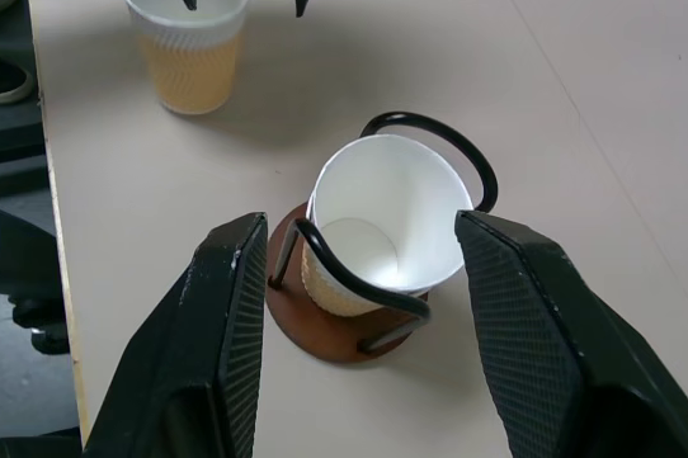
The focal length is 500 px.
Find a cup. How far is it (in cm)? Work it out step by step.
Position in the image: (191, 48)
Endpoints: (139, 45), (247, 9)
Apparent span = √((247 − 139)² + (45 − 9)²) = 114 px
True span ≈ 6.7 cm
Distance = focal length × true span ÷ apparent span = 500 × 6.7 ÷ 114 = 29.4 cm
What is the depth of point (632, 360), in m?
0.06
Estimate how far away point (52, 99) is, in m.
0.34
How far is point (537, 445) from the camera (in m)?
0.07
